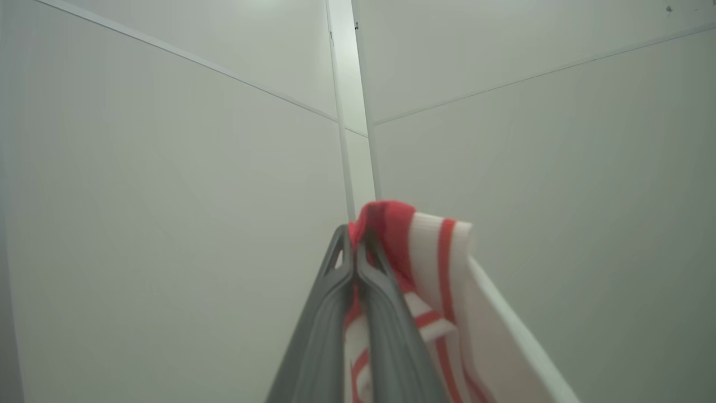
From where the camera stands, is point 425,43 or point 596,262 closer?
point 596,262

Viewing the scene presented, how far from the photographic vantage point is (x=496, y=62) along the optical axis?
640mm

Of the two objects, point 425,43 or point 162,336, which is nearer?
point 162,336

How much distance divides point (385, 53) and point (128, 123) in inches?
25.71

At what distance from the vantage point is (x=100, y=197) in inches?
13.85

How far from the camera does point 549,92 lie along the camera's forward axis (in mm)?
591

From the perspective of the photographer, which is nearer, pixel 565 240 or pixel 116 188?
pixel 116 188

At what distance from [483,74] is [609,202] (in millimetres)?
394

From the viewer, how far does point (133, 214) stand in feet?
1.242

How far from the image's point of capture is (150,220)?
39.6 cm

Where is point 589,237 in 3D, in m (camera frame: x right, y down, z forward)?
(0.485, 0.052, 0.563)

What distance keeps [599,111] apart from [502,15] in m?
0.312

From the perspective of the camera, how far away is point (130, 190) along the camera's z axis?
378 millimetres

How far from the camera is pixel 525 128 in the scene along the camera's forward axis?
0.617m

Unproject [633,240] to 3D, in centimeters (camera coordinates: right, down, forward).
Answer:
(55.1, 5.6, 52.9)

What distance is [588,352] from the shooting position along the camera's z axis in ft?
1.852

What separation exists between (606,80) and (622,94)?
0.042m
